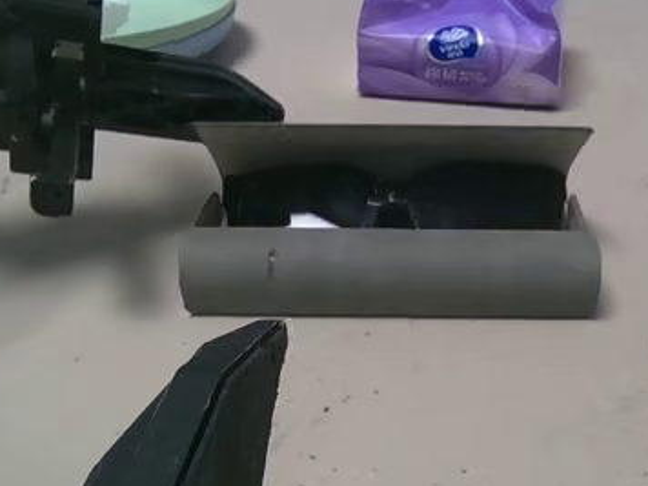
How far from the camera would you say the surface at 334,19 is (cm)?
55 cm.
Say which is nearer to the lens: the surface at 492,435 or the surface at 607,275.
The surface at 492,435.
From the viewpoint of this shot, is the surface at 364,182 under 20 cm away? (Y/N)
N.
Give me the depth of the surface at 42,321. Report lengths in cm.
27 cm.
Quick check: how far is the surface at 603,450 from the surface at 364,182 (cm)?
14 cm.
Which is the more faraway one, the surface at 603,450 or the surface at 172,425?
The surface at 603,450.
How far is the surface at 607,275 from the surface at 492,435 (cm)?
10 cm.
